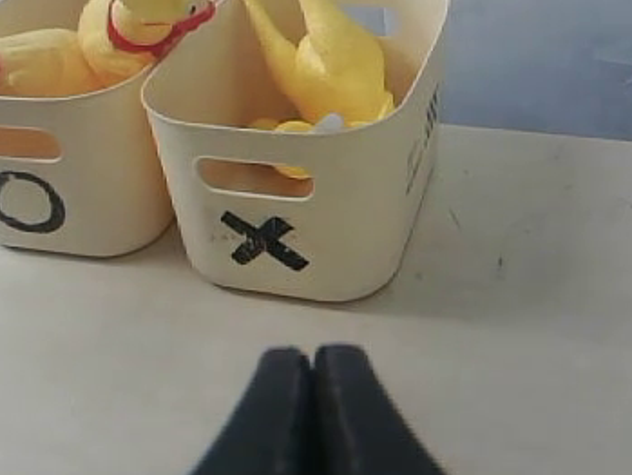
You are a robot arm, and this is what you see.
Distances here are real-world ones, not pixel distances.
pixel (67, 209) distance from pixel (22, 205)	0.038 m
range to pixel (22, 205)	0.643 m
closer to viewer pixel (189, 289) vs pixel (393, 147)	Pixel (393, 147)
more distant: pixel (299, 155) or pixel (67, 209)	Pixel (67, 209)
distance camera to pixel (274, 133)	0.513 m
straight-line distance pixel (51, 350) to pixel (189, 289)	0.099 m
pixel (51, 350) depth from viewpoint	0.594 m
